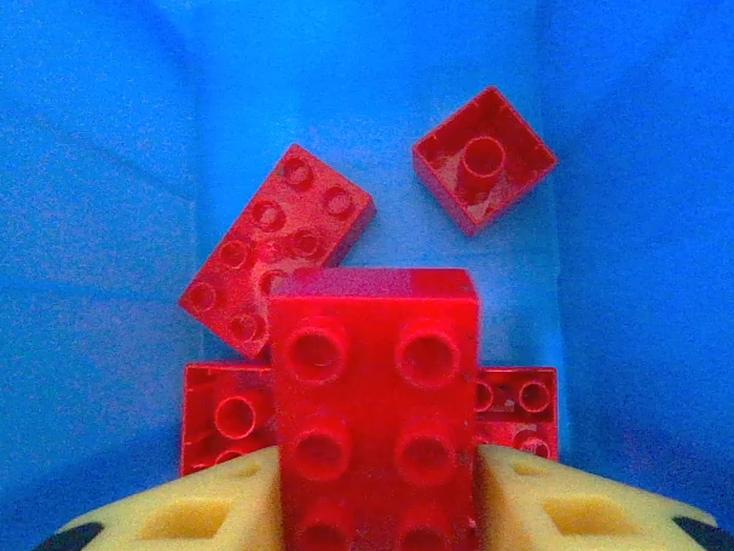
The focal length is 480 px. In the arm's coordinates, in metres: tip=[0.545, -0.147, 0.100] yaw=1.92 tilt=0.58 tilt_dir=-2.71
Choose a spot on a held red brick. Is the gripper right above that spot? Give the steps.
Held red brick: pixel (373, 400)
Where the gripper would land: (384, 472)
Error right in the picture ≈ -0.001 m
Error up in the picture ≈ 0.016 m
Picture right, in the arm's axes = (cos(yaw), sin(yaw)) = (cos(1.92), sin(1.92)) = (-0.342, 0.940)
Picture up, in the arm's axes = (-sin(yaw), cos(yaw)) = (-0.940, -0.342)
Move = error right · picture right + error up · picture up = -0.001 · (-0.342, 0.940) + 0.016 · (-0.940, -0.342) = (-0.015, -0.006) m
New position = tip + move = (0.545, -0.147) + (-0.015, -0.006) = (0.530, -0.153) m
Length of the move = √((-0.015)² + (-0.006)²) = 0.016 m
Lined up (within 0.02 m)? 0.016 < 0.02, so yes
